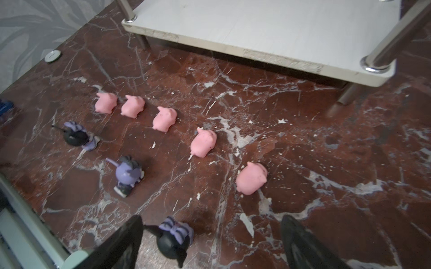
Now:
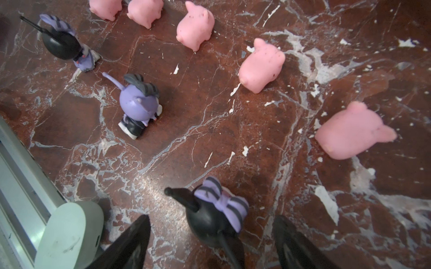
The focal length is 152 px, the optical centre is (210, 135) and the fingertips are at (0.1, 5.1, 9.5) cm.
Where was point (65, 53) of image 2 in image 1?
[78, 143]
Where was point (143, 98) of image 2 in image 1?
[131, 170]
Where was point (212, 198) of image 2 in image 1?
[168, 227]
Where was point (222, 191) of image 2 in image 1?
[175, 223]
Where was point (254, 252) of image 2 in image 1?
[205, 266]
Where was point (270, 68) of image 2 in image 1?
[207, 144]
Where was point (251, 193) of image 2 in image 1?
[202, 225]
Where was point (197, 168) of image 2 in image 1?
[168, 213]
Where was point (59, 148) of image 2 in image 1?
[66, 211]
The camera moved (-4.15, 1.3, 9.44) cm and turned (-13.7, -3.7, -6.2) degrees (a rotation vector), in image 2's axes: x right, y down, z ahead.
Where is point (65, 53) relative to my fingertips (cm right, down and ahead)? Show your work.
Match in image 1: (78, 143)
Lens distortion: small, but non-square pixels can throw off triangulation
Estimated depth ≈ 17.1 cm
Right of the camera ≈ -16.4 cm
Down from the camera ≈ -8.8 cm
From the fingertips = (right, down, depth) - fingertips = (-16.4, -8.8, 17.1) - (0.1, 5.1, 9.5) = (-16.5, -13.9, 7.6) cm
Between the fingers? no
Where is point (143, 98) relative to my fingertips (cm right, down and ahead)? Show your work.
Match in image 1: (131, 170)
Lens distortion: small, but non-square pixels can throw off triangulation
Estimated depth ≈ 13.5 cm
Right of the camera ≈ -6.0 cm
Down from the camera ≈ -3.1 cm
From the fingertips = (right, down, depth) - fingertips = (-6.0, -3.1, 13.5) - (0.1, 5.1, 9.5) = (-6.1, -8.2, 4.0) cm
Between the fingers? no
